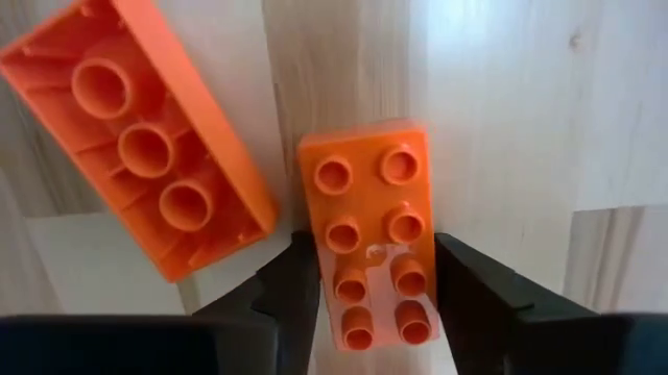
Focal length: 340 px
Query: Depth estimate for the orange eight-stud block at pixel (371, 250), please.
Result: About 0.087 metres
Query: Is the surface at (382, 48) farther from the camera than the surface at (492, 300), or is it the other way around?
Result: The surface at (382, 48)
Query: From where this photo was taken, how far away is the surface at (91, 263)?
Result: About 0.111 metres
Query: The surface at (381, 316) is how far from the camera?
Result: About 0.093 metres
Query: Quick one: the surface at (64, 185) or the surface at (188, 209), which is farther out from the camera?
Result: The surface at (64, 185)
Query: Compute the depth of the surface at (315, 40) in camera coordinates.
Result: About 0.090 metres
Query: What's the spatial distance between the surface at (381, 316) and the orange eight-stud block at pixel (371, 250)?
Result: About 0.020 metres
